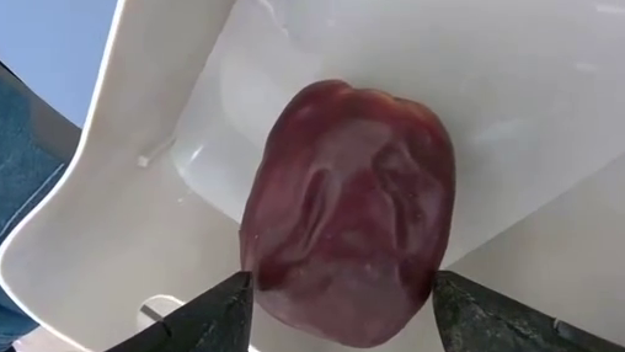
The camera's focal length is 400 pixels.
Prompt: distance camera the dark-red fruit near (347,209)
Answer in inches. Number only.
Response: 4.3

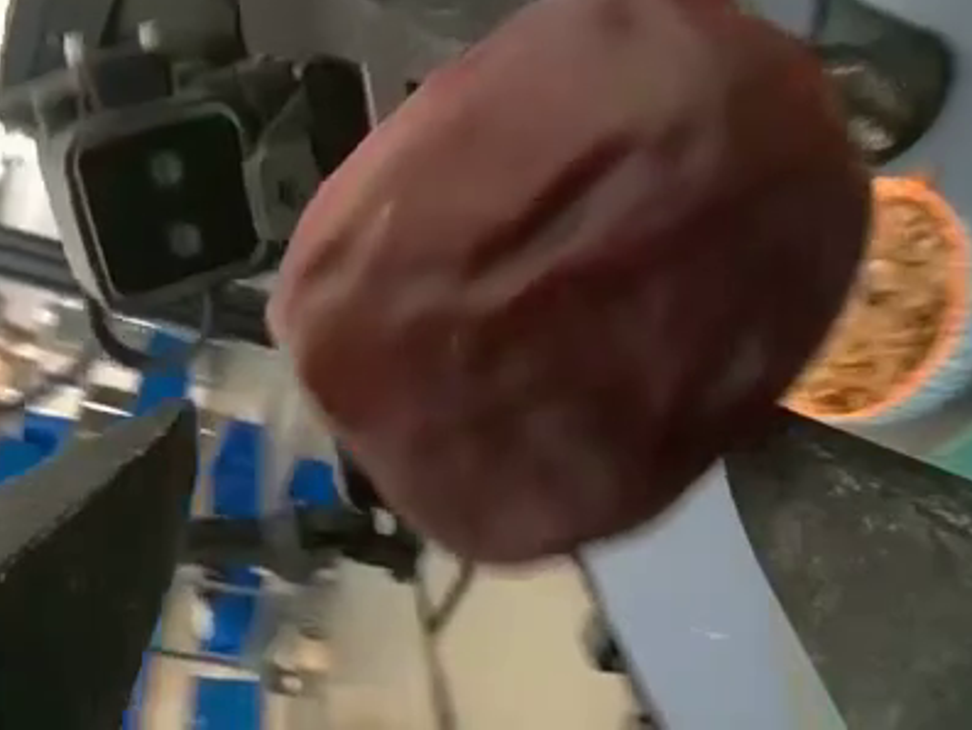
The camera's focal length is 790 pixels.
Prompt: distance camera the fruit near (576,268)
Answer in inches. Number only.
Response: 3.4

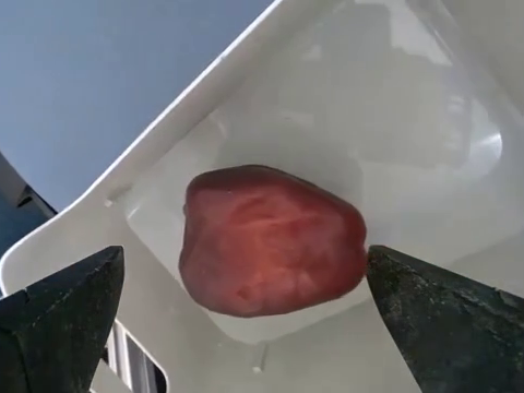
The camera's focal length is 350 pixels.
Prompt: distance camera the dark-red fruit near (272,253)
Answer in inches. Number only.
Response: 4.8

